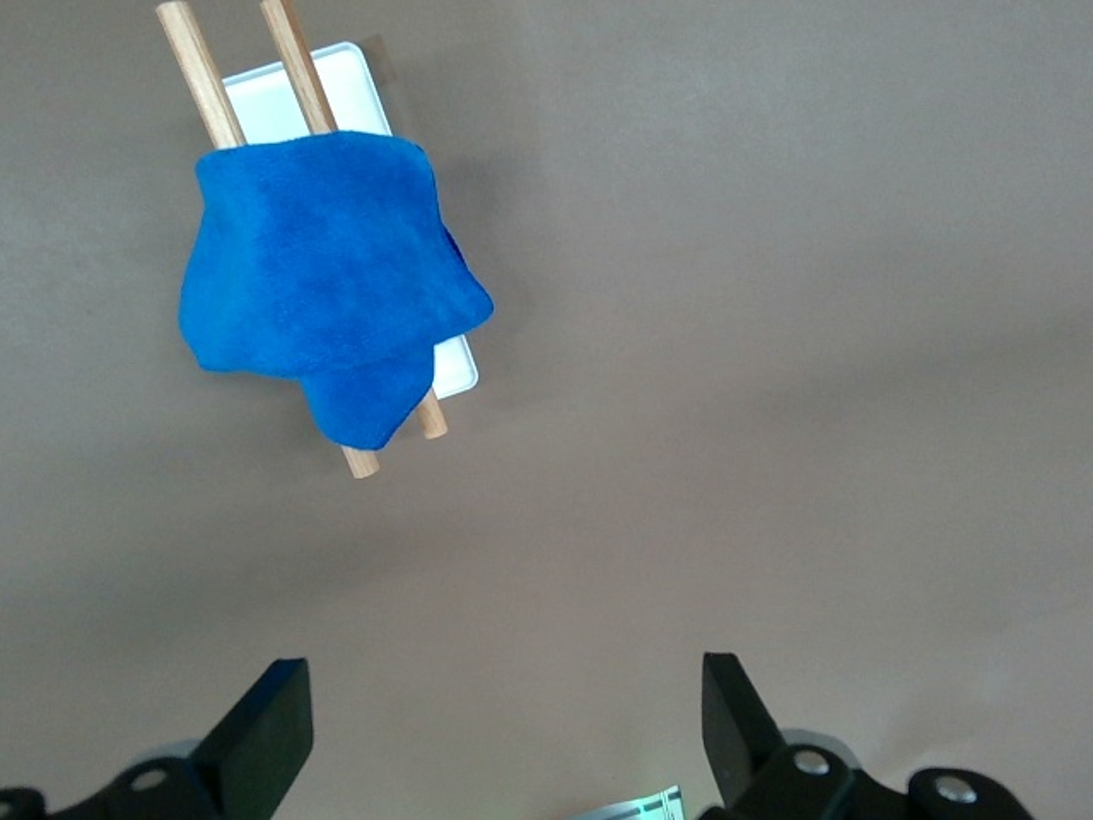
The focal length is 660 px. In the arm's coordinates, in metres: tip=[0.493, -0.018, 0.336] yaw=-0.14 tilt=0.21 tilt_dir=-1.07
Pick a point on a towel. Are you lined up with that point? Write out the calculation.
Towel: pixel (328, 274)
Going straight down, the gripper lands at: (477, 385)
Offset right in the picture ≈ -0.073 m
Offset up in the picture ≈ 0.090 m
Picture right, in the arm's axes = (cos(yaw), sin(yaw)) = (cos(-0.14), sin(-0.14)) = (0.990, -0.140)
Picture up, in the arm's axes = (-sin(yaw), cos(yaw)) = (0.140, 0.990)
Move = offset right * picture right + offset up * picture up = -0.073 * (0.990, -0.140) + 0.090 * (0.140, 0.990) = (-0.060, 0.099) m
Goal = tip + move = (0.493, -0.018) + (-0.060, 0.099) = (0.433, 0.081) m
Distance to move = sqrt((-0.060)^2 + 0.099^2) = 0.116 m
Lined up (within 0.02 m)? 0.116 >= 0.02, so no
